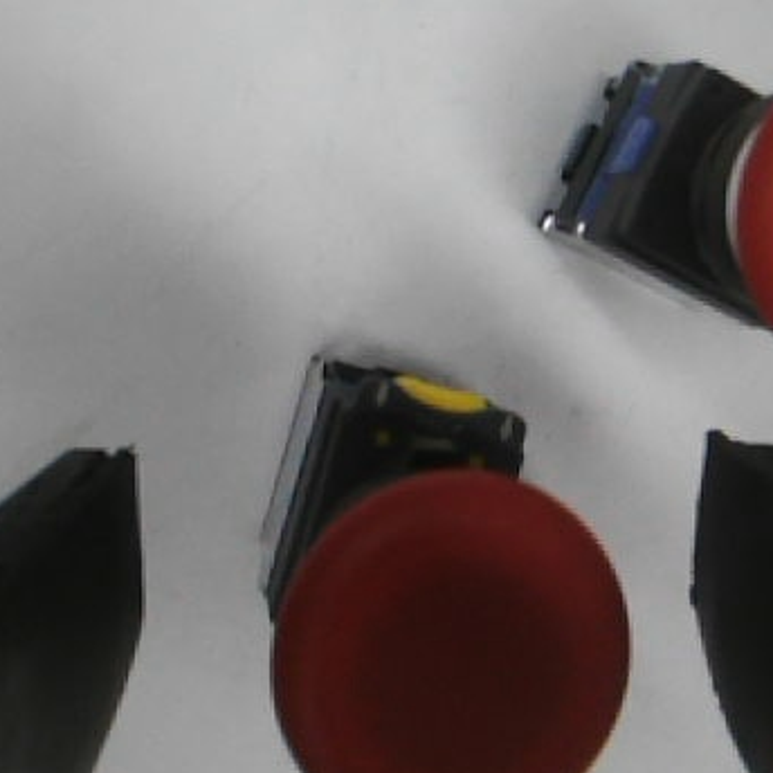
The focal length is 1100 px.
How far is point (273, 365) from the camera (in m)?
0.185
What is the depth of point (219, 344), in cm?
18.4
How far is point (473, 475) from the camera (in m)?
0.117
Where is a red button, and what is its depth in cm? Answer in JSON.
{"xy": [452, 655], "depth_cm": 11.4}
